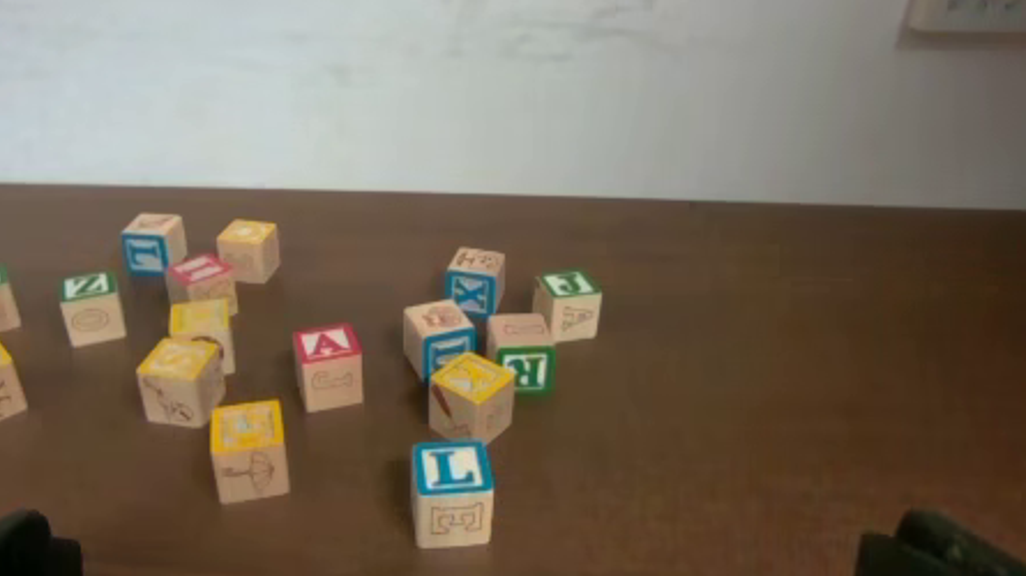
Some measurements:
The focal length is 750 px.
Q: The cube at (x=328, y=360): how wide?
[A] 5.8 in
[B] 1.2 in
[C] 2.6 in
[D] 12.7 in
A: [B] 1.2 in
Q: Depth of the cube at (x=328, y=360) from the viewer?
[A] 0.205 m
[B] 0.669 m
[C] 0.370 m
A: [C] 0.370 m
